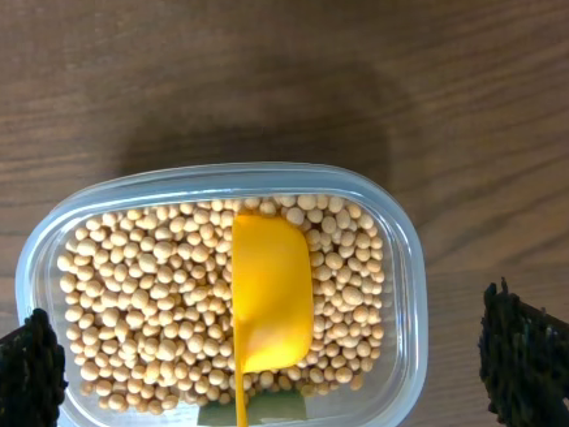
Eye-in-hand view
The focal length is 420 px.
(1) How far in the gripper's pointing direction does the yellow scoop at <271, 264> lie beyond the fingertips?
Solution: Only counting the approach direction, the yellow scoop at <271, 264> is forward of the fingertip plane by 6.7 centimeters.
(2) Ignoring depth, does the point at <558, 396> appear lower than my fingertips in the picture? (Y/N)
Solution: Y.
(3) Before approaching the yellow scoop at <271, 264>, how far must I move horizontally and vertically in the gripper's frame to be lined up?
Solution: The alignment correction needed for the yellow scoop at <271, 264> in the gripper's own frame is 0.5 centimeters right and 2.4 centimeters down.
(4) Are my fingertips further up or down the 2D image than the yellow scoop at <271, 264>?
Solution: In the 2D image, the fingertips appear further down.
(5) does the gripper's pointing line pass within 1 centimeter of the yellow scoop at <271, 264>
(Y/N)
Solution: N
